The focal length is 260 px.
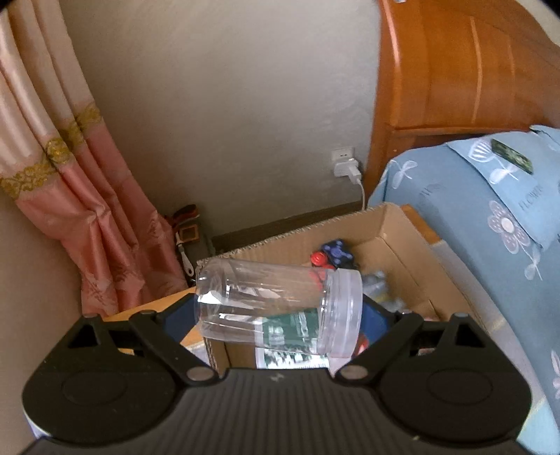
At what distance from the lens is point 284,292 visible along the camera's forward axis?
0.398 ft

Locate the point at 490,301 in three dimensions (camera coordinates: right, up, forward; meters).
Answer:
(0.302, -0.094, 0.269)

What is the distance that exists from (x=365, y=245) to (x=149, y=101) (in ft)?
2.05

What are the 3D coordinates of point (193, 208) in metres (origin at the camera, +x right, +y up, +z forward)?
(-0.277, 0.091, 0.836)

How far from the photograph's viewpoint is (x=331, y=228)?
0.991 ft

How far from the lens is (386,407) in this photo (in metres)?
0.05

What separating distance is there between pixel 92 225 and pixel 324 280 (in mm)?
490

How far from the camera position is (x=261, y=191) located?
0.90 meters

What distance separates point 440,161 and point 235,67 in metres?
0.61

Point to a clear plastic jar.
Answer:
[277, 305]

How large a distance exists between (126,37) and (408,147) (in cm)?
81.3

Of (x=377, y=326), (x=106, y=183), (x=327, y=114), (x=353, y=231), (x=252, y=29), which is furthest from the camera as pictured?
(x=327, y=114)

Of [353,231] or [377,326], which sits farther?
[353,231]

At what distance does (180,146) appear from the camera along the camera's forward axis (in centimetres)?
69.0

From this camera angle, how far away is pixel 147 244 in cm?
61.3

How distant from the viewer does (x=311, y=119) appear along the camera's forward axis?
2.431ft

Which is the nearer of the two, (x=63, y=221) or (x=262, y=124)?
(x=63, y=221)

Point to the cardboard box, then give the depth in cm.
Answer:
[396,242], 31.8 cm

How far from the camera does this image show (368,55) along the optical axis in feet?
1.98
